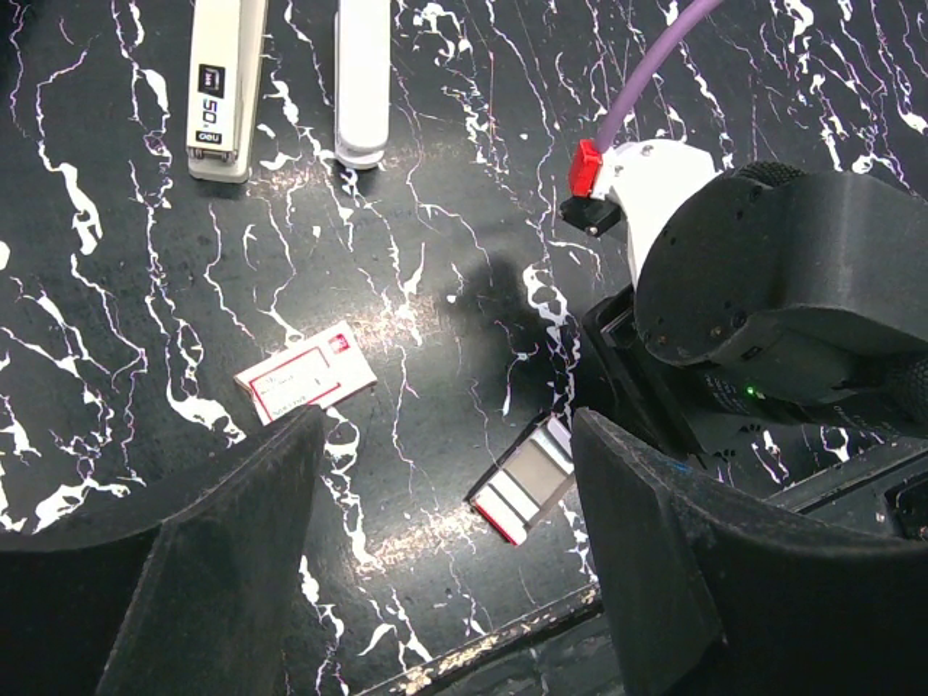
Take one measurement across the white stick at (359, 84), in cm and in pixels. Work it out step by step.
Real span ~ 3.0 cm
Edge pixels: (335, 84), (389, 85)
Span in the image = sqrt((389 - 335)**2 + (85 - 84)**2) = 54 px
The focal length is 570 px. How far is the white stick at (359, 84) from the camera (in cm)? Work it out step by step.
Depth = focal length * real span / span in the image = 570 * 3.0 / 54 = 31.7 cm
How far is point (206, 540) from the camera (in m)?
0.085
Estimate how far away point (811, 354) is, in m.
0.160
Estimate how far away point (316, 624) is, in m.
0.308
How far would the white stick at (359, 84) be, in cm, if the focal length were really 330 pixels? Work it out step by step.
Depth = focal length * real span / span in the image = 330 * 3.0 / 54 = 18.3 cm
